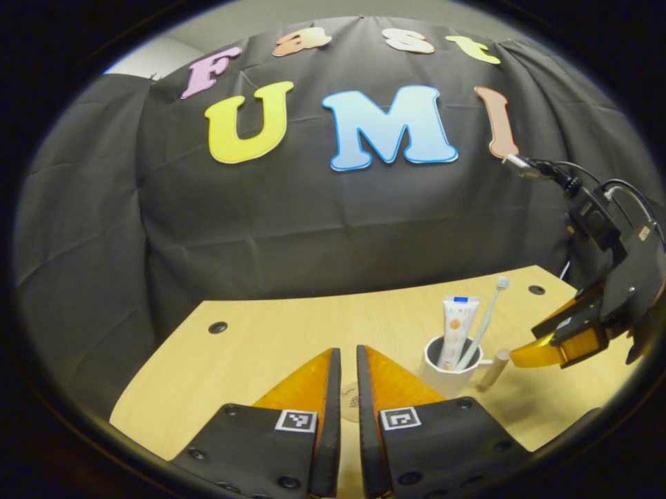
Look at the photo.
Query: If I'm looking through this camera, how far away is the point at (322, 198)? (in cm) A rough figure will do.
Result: 65 centimetres
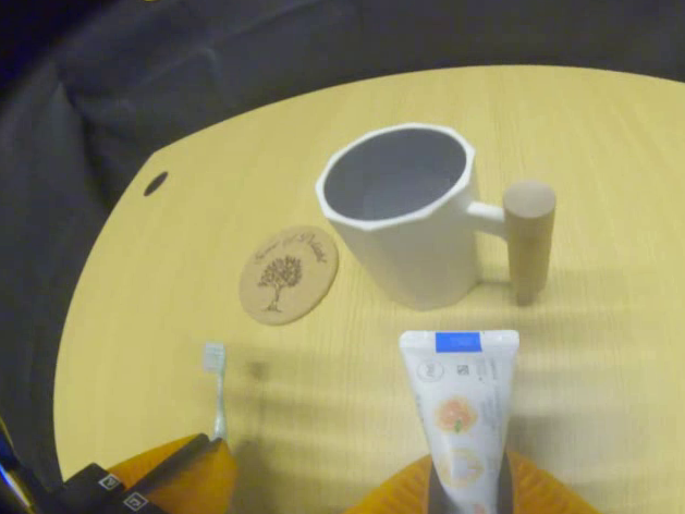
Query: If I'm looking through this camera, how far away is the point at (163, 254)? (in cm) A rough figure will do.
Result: 39 centimetres
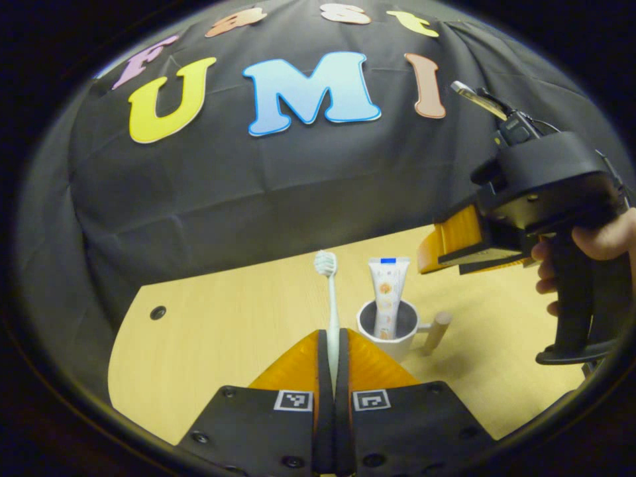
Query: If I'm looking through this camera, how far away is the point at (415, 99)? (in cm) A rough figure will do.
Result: 50 centimetres
